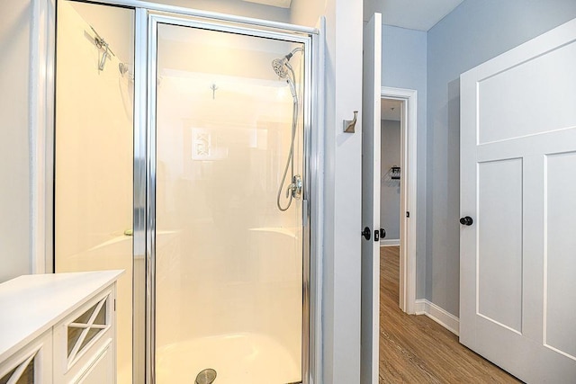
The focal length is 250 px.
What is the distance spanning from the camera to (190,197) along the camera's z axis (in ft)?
5.53

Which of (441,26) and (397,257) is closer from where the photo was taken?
(441,26)

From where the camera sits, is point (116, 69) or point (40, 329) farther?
point (116, 69)

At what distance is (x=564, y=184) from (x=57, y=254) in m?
2.62

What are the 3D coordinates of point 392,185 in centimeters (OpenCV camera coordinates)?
(232, -14, 555)

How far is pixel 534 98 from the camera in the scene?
1.50m

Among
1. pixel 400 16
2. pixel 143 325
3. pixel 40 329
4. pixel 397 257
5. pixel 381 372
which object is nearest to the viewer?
pixel 40 329

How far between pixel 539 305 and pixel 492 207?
621mm

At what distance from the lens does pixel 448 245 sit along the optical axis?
7.22 feet

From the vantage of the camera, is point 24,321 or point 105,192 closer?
point 24,321

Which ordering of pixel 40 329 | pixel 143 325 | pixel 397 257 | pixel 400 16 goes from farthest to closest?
pixel 397 257 → pixel 400 16 → pixel 143 325 → pixel 40 329

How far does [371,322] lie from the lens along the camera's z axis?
4.23ft

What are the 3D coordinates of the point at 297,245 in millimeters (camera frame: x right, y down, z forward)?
(59, 334, 1576)

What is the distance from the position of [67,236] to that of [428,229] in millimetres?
2688

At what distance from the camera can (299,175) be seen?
1514mm

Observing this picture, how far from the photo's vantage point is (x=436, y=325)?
7.20 ft

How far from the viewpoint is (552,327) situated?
1.42m

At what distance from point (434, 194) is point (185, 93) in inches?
88.6

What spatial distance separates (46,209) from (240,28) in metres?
1.29

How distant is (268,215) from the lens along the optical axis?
1.77 meters

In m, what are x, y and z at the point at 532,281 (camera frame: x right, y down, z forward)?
(1.46, 0.54, 1.50)

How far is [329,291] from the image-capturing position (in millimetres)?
1318

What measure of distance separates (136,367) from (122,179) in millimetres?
919
